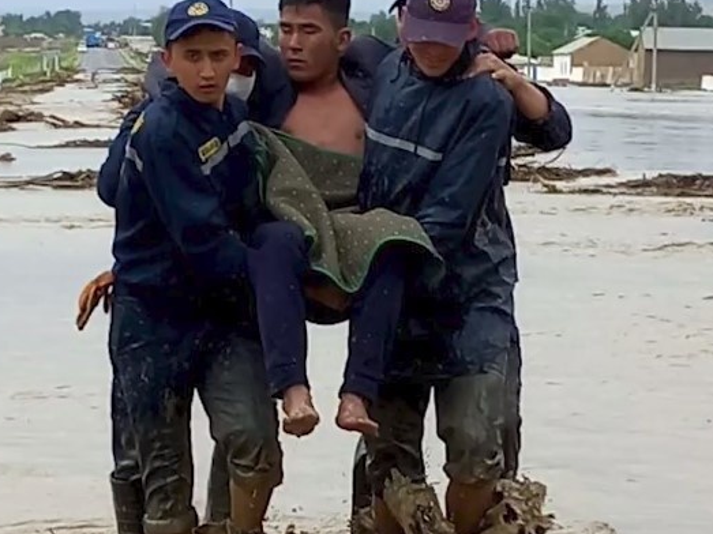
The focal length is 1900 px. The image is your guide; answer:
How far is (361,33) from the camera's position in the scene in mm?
5642

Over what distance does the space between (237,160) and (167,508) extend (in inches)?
40.2

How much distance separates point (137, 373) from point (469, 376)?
2.97ft

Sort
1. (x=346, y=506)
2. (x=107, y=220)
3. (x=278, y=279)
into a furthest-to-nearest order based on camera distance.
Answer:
(x=107, y=220)
(x=346, y=506)
(x=278, y=279)

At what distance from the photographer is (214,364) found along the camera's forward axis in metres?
5.07

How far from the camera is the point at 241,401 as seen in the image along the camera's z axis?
4988 mm

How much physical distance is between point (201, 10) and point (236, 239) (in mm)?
606

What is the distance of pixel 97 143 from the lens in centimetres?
3041

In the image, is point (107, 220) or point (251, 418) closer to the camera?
point (251, 418)

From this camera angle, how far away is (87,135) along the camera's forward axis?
33.3 meters

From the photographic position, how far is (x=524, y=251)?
1578cm

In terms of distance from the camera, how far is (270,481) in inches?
198

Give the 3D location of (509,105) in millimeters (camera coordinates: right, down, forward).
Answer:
(405, -429, 5051)

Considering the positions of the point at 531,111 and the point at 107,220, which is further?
the point at 107,220

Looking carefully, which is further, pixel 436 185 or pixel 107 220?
pixel 107 220

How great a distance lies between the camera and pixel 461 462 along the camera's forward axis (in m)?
5.00

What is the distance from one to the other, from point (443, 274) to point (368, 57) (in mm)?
732

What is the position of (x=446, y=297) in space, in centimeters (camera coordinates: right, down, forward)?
(24, 8, 508)

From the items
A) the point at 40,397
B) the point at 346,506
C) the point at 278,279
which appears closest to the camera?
the point at 278,279

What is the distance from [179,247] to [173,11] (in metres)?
0.63

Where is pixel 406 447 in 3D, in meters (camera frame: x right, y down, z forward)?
(0.14, 0.51, 5.42)

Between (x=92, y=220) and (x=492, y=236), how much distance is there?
1293cm

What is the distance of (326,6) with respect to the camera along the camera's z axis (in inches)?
203
